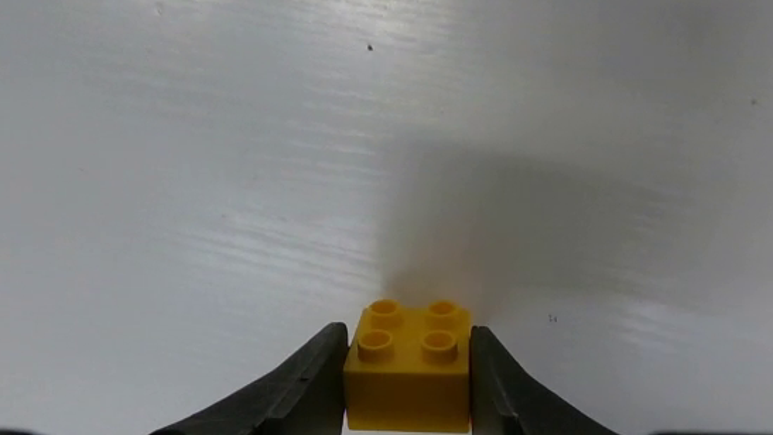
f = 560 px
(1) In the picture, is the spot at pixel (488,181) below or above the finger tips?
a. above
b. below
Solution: a.
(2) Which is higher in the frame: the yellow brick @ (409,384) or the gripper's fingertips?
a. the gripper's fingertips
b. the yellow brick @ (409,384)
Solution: a.
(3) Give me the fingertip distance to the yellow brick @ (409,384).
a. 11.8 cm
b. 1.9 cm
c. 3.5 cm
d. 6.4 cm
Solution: b.
